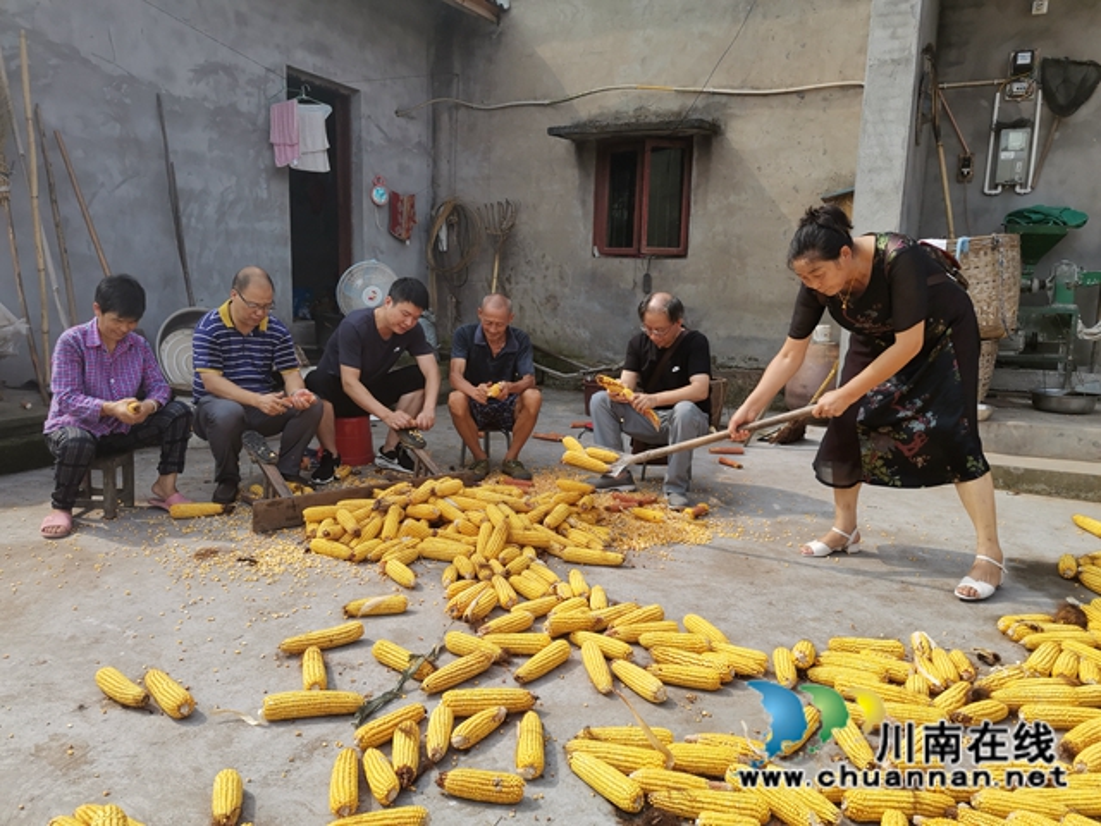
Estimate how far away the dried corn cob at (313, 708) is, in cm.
189.7
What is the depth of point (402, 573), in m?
2.725
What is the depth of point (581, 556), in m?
2.909
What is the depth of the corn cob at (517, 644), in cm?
224.5
